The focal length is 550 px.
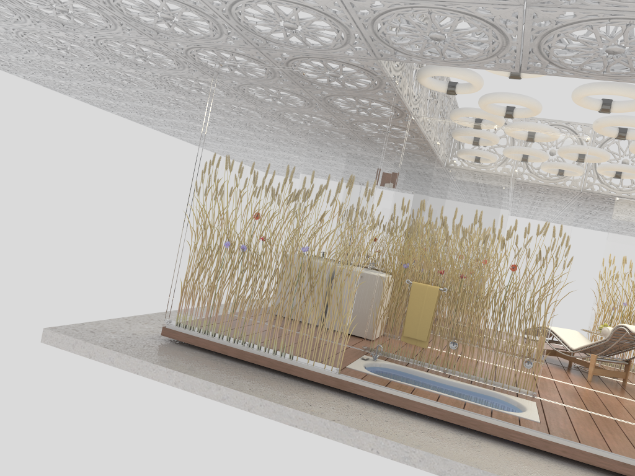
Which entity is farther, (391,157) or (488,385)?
(391,157)

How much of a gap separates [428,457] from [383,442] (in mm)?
325

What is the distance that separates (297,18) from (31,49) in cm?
481

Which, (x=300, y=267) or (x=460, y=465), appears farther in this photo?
(x=300, y=267)

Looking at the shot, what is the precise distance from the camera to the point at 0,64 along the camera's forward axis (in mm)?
8936

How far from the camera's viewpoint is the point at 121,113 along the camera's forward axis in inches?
468

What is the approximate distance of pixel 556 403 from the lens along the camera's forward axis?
17.6ft

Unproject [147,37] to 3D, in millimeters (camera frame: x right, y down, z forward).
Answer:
(-1749, -2069, 5671)

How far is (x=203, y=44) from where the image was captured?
5.51 metres

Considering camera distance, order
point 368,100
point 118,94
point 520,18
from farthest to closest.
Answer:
point 118,94, point 368,100, point 520,18

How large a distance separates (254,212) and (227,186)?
14.9 inches

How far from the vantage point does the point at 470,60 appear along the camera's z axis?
4464mm

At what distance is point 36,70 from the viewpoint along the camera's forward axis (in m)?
8.84

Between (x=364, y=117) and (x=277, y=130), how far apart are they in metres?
0.82

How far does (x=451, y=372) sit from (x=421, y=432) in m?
1.57

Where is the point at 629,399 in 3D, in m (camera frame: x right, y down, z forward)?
(3.57, 1.84, 6.28)

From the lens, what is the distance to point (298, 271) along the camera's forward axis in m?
4.92

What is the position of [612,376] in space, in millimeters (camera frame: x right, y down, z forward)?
(3783, 1775, 7041)

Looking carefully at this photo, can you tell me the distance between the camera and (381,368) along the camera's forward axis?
5.52 metres

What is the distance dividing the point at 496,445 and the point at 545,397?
60.6 inches

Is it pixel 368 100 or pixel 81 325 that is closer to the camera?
pixel 368 100

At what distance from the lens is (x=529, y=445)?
4.26 meters

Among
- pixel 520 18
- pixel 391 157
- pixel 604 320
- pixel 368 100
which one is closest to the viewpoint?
pixel 520 18
